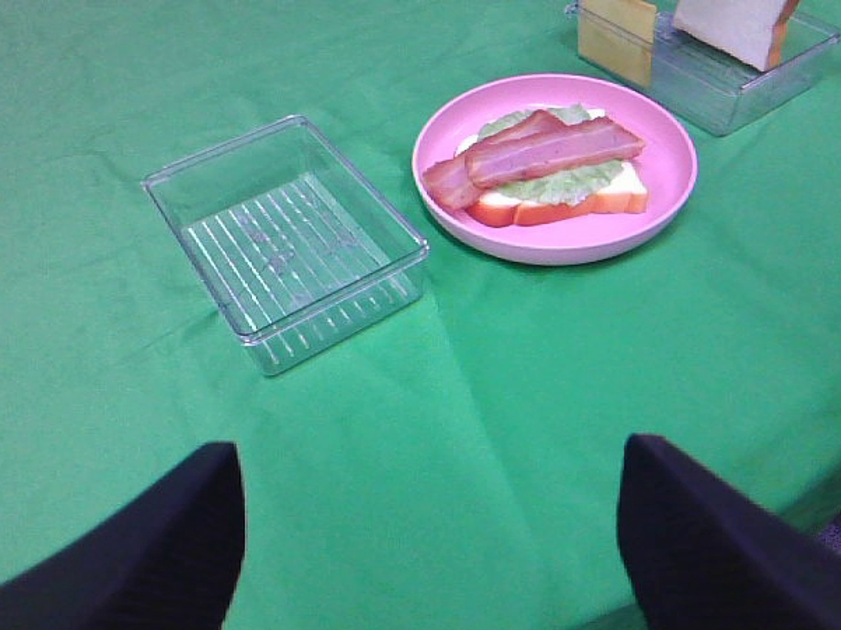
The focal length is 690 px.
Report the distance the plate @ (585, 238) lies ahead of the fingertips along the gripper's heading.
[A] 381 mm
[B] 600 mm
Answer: [A] 381 mm
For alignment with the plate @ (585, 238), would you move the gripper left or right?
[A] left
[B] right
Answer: [B] right
